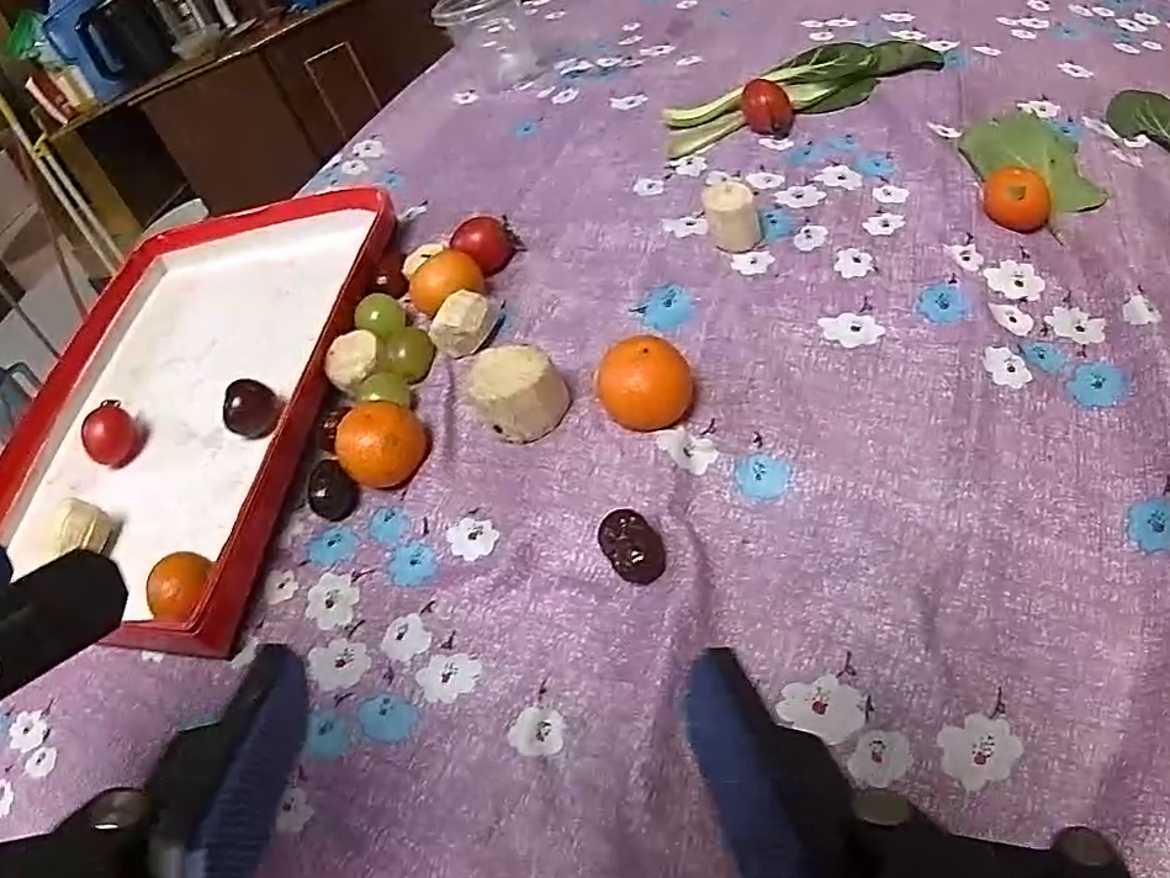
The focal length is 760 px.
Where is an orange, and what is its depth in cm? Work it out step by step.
Pixel: (641, 374)
Opposite edges: (623, 341), (666, 427)
Size in pixels = √((666 - 623)² + (427 - 341)²) = 96 px
Actual size ≈ 3.5 cm
Distance = focal length × actual size / size in pixels = 760 × 3.5 / 96 = 27.7 cm
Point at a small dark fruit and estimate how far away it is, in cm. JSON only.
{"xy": [250, 407], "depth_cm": 35.1}
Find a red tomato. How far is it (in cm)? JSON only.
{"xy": [765, 106], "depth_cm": 38.2}
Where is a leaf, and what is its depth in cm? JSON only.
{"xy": [1011, 139], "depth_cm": 31.0}
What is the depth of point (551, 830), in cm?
19.9
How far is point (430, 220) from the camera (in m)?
0.449
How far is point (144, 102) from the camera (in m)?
1.514
